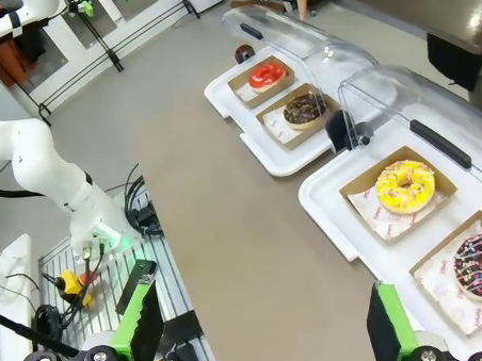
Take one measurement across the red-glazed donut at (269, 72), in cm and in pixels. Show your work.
Physical size ≈ 8.9 cm
Opposite edges: (249, 80), (284, 69)
Size in the image = √((284 − 249)² + (80 − 69)²) = 37 px
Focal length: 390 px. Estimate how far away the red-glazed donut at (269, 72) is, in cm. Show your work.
Depth = focal length × physical size / size in the image = 390 × 8.9 / 37 = 93.8 cm
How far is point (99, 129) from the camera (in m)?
3.131
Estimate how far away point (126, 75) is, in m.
3.635
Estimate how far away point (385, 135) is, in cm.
67.3
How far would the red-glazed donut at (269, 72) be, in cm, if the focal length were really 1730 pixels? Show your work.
Depth = focal length × physical size / size in the image = 1730 × 8.9 / 37 = 416.1 cm
